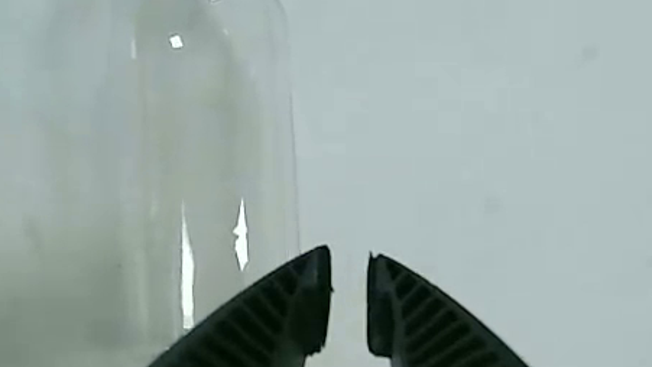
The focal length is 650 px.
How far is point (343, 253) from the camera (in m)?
0.202
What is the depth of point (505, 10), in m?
0.242
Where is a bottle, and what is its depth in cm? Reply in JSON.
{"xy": [203, 139], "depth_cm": 19.1}
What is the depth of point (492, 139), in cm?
23.0
